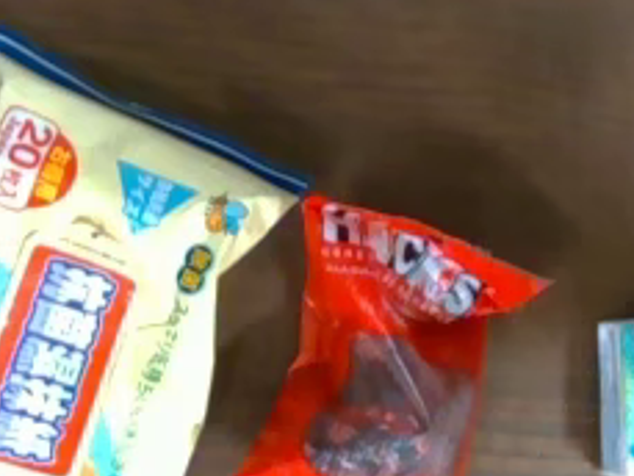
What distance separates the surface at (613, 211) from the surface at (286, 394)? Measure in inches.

7.5 in

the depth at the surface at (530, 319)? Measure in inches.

16.7 in

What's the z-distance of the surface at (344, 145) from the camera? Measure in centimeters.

41.5 cm

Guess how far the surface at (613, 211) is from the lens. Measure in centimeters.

43.9 cm

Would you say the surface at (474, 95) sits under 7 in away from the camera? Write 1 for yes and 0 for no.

0

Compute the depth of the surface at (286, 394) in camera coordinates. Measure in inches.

14.5 in

